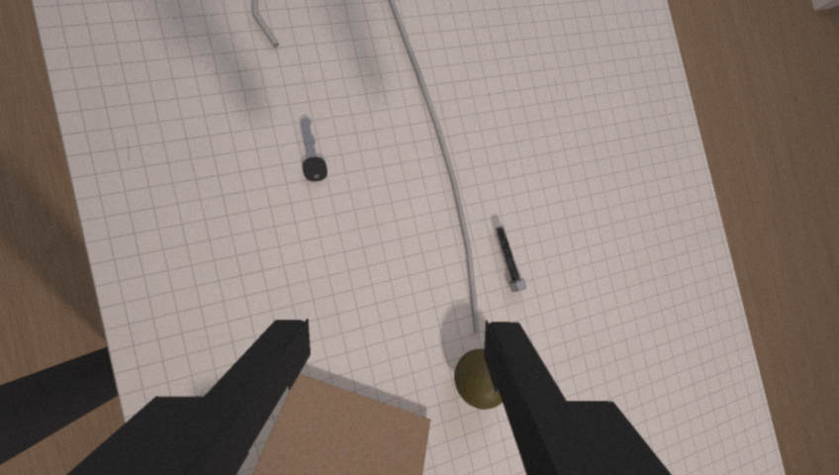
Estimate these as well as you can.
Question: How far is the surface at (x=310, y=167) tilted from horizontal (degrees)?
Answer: 1

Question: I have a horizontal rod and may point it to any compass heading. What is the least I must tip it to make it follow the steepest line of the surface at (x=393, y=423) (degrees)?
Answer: 37

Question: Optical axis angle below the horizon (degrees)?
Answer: 78

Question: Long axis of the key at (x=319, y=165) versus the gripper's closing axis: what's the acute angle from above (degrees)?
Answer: 78

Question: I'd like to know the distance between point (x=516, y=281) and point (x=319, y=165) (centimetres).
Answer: 18.3

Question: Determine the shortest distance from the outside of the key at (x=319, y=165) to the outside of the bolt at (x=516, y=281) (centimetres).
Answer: 14.2

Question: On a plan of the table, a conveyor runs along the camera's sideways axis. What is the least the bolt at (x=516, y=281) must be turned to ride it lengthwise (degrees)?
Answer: 72

